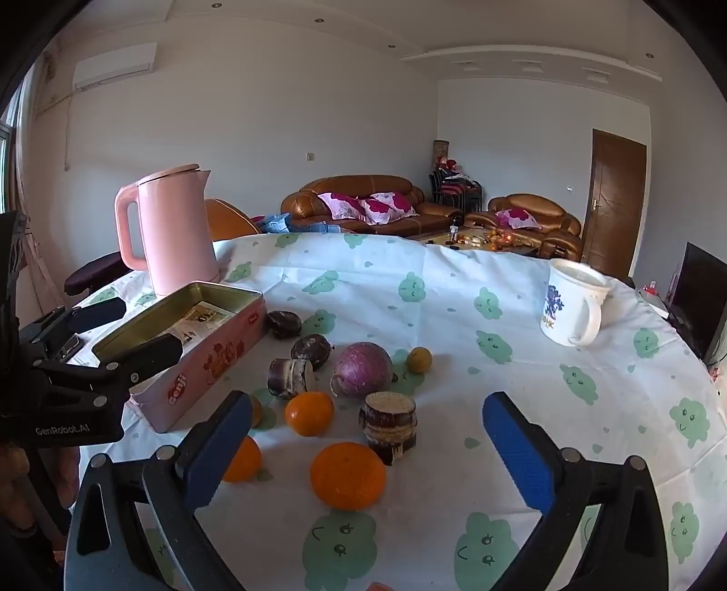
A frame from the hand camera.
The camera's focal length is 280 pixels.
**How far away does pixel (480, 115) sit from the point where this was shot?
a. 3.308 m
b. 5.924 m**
a.

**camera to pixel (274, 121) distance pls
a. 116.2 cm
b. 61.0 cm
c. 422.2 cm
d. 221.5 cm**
d.

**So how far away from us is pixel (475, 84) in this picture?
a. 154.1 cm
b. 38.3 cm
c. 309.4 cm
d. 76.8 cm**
c.

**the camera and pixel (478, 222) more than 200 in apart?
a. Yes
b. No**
b.

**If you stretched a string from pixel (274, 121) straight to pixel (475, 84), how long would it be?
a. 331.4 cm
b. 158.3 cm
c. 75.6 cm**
a.

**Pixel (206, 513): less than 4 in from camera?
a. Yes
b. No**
b.

